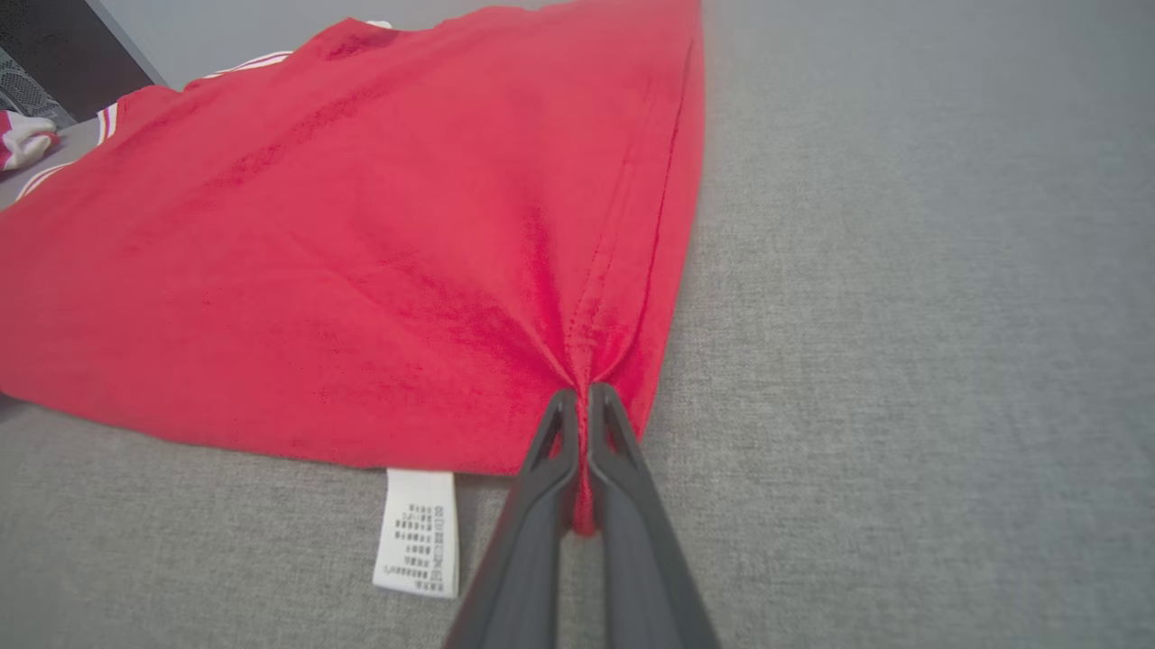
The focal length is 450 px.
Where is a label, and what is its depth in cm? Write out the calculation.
Pixel: (417, 532)
Edge pixels: (414, 593), (431, 472)
Apparent span = √((431 - 414)² + (593 - 472)²) = 122 px
True span ≈ 3.0 cm
Depth = focal length × true span / apparent span = 450 × 3.0 / 122 = 11.1 cm
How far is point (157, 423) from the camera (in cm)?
14.7
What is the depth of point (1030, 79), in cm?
17.3
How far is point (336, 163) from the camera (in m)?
0.21
